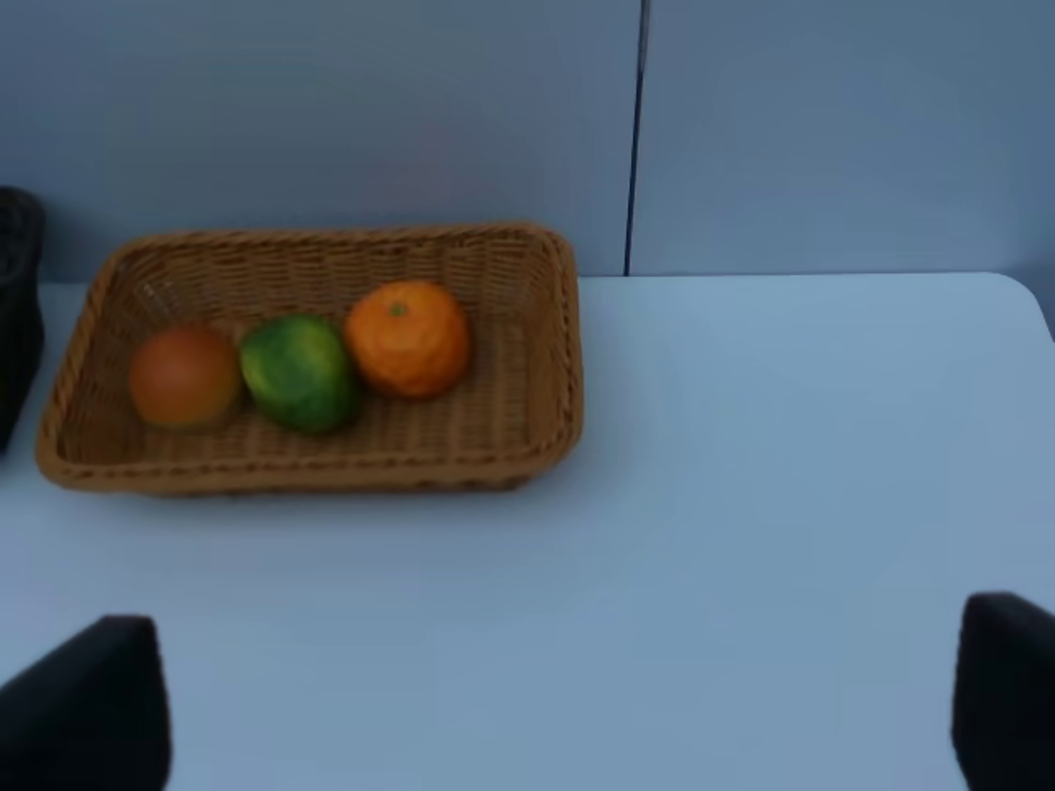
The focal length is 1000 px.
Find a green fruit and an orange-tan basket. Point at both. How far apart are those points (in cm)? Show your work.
Green fruit: at (299, 374), depth ≈ 55.0 cm
Orange-tan basket: at (506, 424), depth ≈ 60.0 cm
Gap across the image ≈ 11.6 cm
Depth gap = 60.0 - 55.0 = 5.0 cm
Distance = sqrt(gap across the image^2 + depth gap^2) = sqrt(11.6^2 + 5.0^2) = 12.6 cm
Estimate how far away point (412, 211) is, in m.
0.63
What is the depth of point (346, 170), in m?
0.60
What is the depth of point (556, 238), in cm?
60.5
